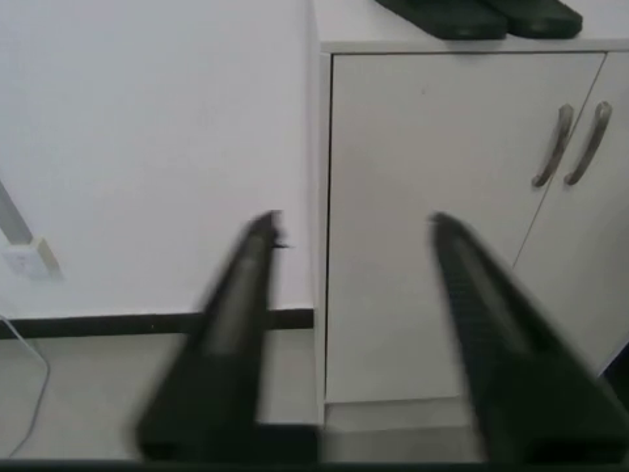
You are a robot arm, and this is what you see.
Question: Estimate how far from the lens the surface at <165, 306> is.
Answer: About 37.7 inches.

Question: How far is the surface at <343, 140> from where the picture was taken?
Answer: About 16.2 inches.

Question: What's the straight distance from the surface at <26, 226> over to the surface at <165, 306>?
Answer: About 12.2 inches.

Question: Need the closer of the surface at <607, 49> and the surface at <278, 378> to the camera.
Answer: The surface at <607, 49>.

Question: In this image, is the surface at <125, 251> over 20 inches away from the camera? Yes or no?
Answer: Yes.

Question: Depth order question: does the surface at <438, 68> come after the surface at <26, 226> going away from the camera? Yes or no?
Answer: No.

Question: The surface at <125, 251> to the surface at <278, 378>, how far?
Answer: About 16.4 inches.

